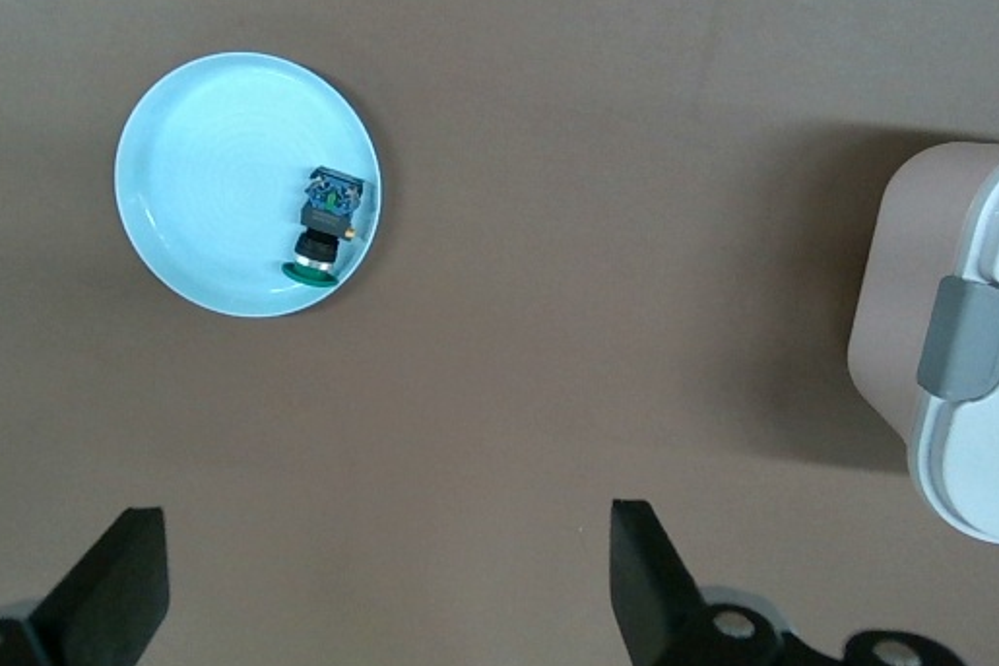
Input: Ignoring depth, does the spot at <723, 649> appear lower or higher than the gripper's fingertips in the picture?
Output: lower
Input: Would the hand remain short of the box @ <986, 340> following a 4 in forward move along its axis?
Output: yes
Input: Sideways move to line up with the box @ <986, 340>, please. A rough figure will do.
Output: 29 cm to the right
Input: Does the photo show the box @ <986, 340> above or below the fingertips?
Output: above
